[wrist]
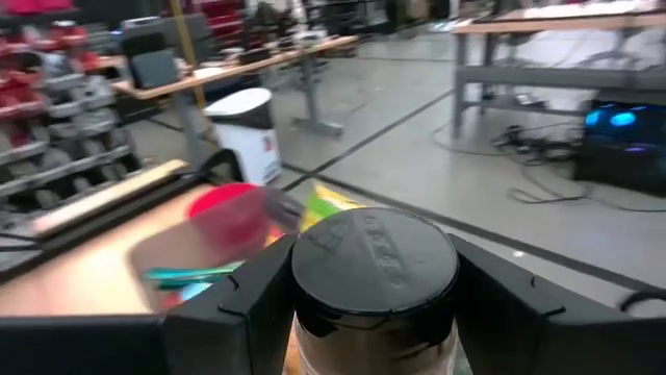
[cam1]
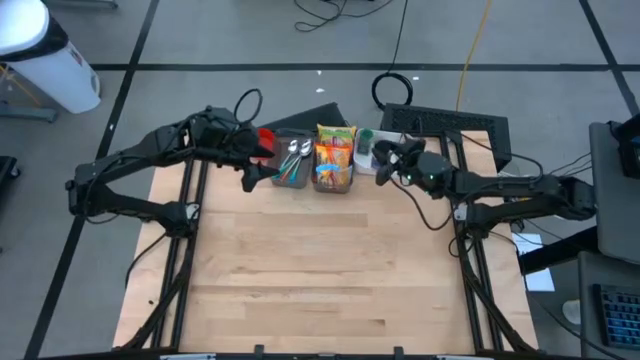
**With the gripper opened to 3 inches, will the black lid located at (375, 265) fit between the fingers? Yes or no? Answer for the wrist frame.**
Yes

